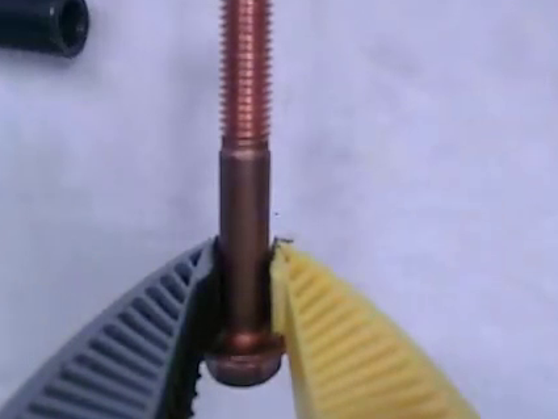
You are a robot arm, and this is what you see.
At what distance from the camera does the black sleeve seen at column 8, row 15 appear? -> 14.4cm
Of the surface at column 82, row 32 and the copper bolt seen at column 244, row 113, which one is farther from the camera? -> The surface at column 82, row 32
Would the surface at column 152, row 87 be farther from the viewpoint than the surface at column 231, row 417? Reply YES or NO. -> NO
